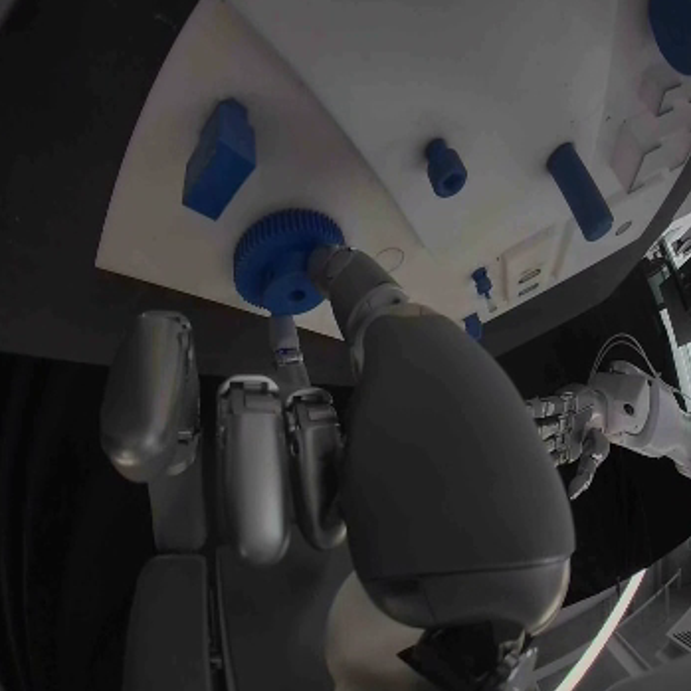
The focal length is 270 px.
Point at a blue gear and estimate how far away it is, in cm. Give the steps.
Location: (288, 262)
Opposite edges: (266, 309), (302, 210)
Span in the image = sqrt((302 - 266)^2 + (309 - 210)^2) = 105 px
Real span: about 4.7 cm
Distance = focal length * real span / span in the image = 270 * 4.7 / 105 = 12.1 cm
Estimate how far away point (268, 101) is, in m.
0.070
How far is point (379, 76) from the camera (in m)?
0.061
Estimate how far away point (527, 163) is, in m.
0.098
